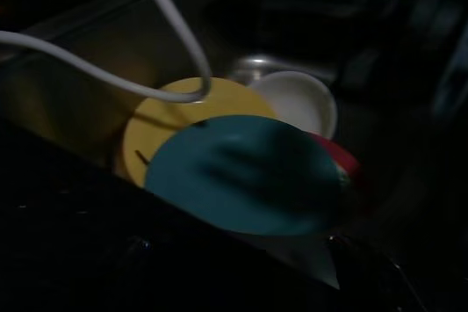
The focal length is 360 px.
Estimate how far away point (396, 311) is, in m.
0.067
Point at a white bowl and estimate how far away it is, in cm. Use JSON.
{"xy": [302, 102], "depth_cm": 49.0}
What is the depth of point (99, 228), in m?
0.120
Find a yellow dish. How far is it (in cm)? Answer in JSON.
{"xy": [155, 121], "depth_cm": 46.7}
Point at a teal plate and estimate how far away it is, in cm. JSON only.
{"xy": [251, 175], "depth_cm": 39.4}
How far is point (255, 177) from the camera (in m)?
0.392
